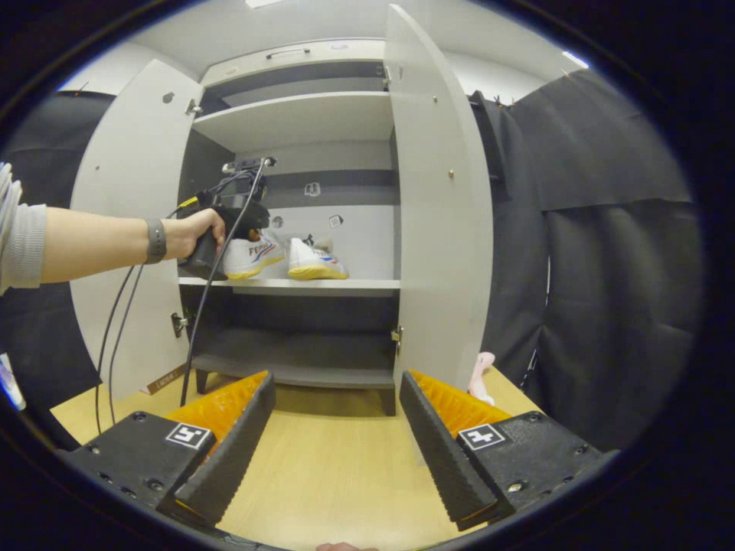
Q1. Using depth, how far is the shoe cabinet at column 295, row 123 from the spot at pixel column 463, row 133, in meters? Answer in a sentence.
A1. In the real scene, the shoe cabinet at column 295, row 123 and the spot at pixel column 463, row 133 are separated by 0.535 m, point to point.

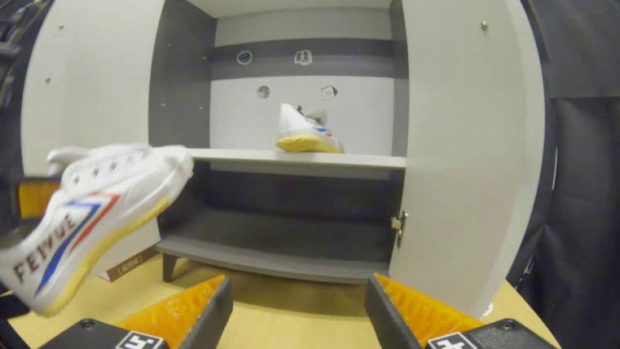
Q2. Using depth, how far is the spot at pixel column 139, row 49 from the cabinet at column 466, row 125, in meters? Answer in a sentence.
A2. In the real scene, the spot at pixel column 139, row 49 and the cabinet at column 466, row 125 are separated by 0.517 m, point to point.

